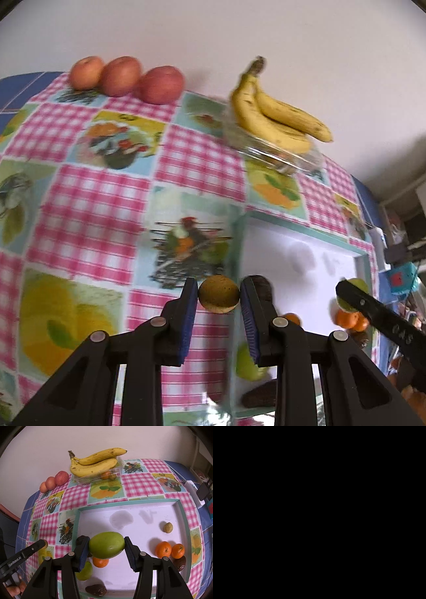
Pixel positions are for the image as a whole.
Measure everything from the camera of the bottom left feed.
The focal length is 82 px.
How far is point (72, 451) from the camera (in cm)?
27.3
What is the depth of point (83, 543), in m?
0.098
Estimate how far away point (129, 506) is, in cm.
20.0
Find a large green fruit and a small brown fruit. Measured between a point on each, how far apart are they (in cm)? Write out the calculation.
Large green fruit: at (107, 545), depth ≈ 9.7 cm
Small brown fruit: at (168, 527), depth ≈ 14.5 cm
Gap in the image plane ≈ 14.0 cm
Depth gap = 14.5 − 9.7 = 4.8 cm
Distance = √(gap in the image plane² + depth gap²) = √(14.0² + 4.8²) = 14.8 cm
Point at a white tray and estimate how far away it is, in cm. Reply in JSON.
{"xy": [133, 504], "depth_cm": 19.4}
